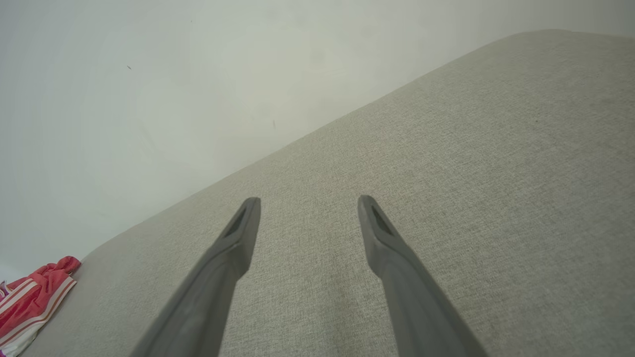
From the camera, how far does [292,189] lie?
289 millimetres

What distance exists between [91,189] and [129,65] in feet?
1.238

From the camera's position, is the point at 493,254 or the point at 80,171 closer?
the point at 493,254

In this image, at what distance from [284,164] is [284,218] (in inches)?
4.88

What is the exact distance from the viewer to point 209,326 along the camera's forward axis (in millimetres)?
63

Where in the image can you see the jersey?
(34, 297)

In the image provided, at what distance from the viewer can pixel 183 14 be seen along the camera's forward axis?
43.6cm

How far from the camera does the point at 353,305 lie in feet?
0.527

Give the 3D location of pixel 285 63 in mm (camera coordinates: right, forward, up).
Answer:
(-65, 493, 273)

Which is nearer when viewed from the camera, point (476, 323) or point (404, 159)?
point (476, 323)

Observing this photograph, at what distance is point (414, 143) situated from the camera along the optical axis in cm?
24.7

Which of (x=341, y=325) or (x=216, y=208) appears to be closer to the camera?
(x=341, y=325)

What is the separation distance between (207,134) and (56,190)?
0.482 m

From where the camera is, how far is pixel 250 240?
0.304 feet

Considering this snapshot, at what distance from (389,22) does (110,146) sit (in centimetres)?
68.5

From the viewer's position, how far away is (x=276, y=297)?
19.2 cm

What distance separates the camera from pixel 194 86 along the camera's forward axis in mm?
509

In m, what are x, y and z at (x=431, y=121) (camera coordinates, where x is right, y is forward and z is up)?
(0.123, 0.262, 0.081)
